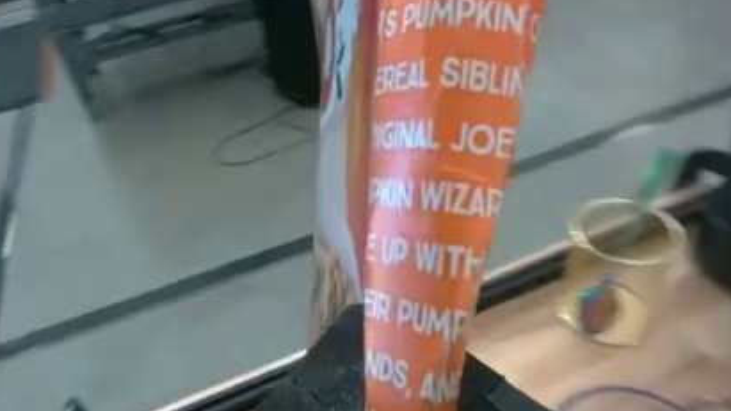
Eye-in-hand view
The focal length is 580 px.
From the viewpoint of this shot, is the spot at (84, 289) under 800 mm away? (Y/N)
N.
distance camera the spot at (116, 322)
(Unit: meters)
It's 1.589 m away.
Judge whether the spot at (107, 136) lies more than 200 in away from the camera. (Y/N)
N.
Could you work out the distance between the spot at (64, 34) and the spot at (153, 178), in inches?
Close to 37.5 in.
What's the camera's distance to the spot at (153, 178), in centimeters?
The camera is 212.7 cm from the spot at (153, 178).
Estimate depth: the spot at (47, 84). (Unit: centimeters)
Somewhere near 287.9 cm.
